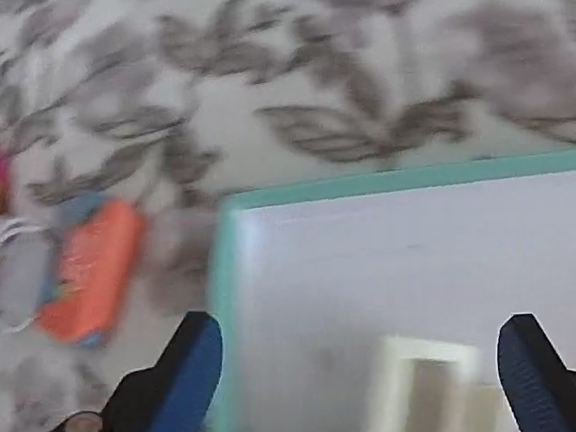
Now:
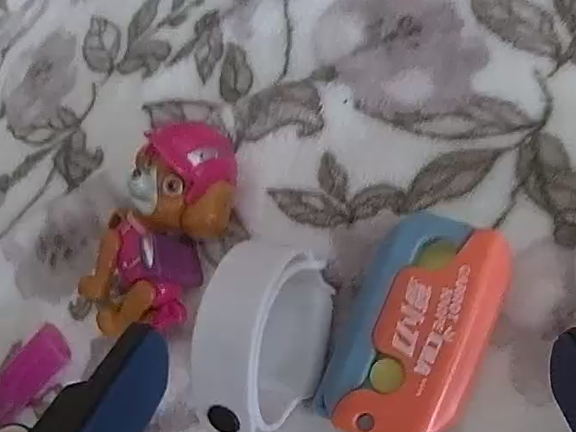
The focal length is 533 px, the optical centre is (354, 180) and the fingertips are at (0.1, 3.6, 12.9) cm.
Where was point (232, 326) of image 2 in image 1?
out of view
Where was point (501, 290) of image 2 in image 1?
[129, 237]
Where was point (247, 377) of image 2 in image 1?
out of view
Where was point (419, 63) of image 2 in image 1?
[114, 87]
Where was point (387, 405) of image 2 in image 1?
[61, 310]
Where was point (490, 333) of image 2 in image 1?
[122, 265]
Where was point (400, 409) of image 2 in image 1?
[67, 313]
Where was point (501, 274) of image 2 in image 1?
[127, 227]
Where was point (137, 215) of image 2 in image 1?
out of view
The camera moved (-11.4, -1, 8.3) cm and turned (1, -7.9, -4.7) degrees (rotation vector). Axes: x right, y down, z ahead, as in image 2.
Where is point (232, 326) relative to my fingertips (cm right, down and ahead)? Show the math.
Same point in image 1: out of view, so can't triangulate
Depth by eye ≈ 13.2 cm
Right of the camera ≈ -3.1 cm
Down from the camera ≈ 3.8 cm
Offset = (right, down, depth) - fingertips = (-3.1, 3.8, 13.2) - (0.1, 3.6, 12.9) = (-3.2, 0.2, 0.3) cm
If I closed now, would that point be between the fingertips? maybe
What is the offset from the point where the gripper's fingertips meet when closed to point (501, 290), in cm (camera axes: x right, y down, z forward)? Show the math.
Same point in image 1: (129, 237)
Lens distortion: too large to triangulate
Depth by eye ≈ 14.7 cm
Right of the camera ≈ 4.3 cm
Down from the camera ≈ 3.2 cm
Offset = (right, down, depth) - fingertips = (4.3, 3.2, 14.7) - (0.1, 3.6, 12.9) = (4.2, -0.4, 1.8) cm
If I closed now, would that point be between the fingertips? no
